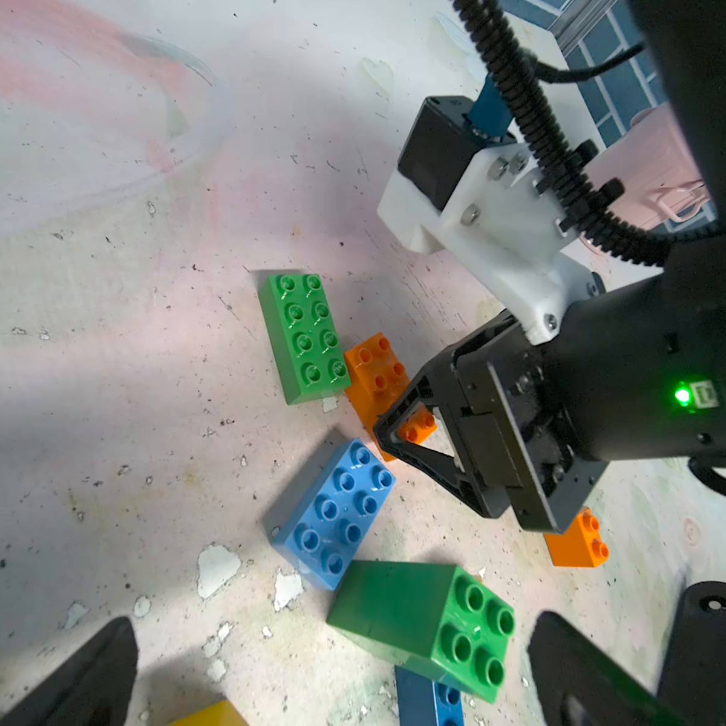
### Which of these is nearer to the robot's fingertips: the green brick seen at x=293, y=298 or the long blue brick seen at x=320, y=535?
long blue brick

